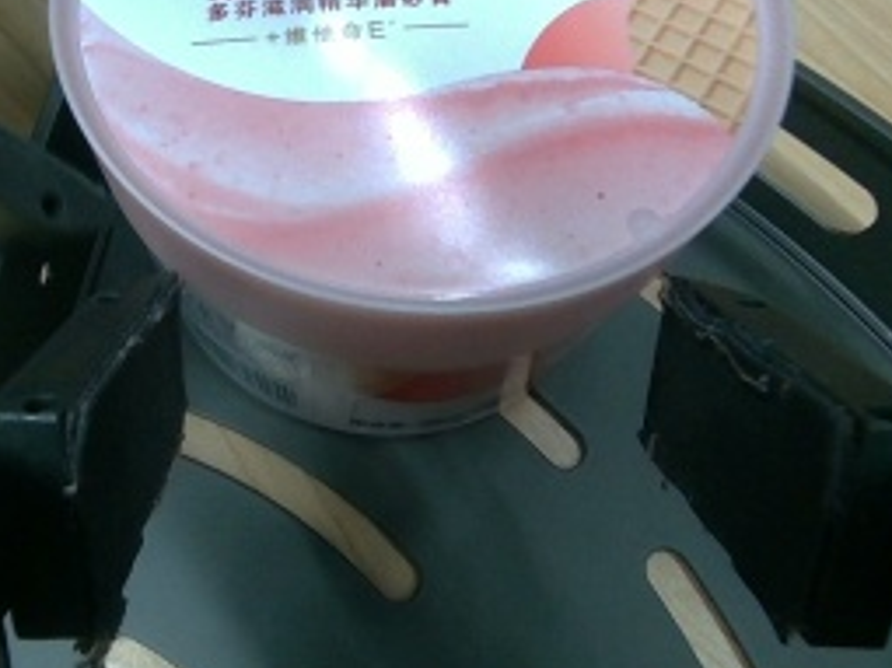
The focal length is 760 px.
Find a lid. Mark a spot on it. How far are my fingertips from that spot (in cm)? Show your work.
Where the fingertips would meet: at (401, 337), depth ≈ 11.2 cm
Lid: at (428, 78), depth ≈ 9.5 cm
Ahead = object depth - fingertip depth = 9.5 - 11.2 = -1.7 cm
Right of the fingertips ≈ 0.2 cm
Down from the fingertips ≈ -3.3 cm
Distance = sqrt(ahead^2 + right^2 + down^2) = sqrt((-1.7)^2 + 0.2^2 + (-3.3)^2) = 3.7 cm
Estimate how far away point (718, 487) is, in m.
0.084
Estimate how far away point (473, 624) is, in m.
0.134
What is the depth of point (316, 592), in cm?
13.6
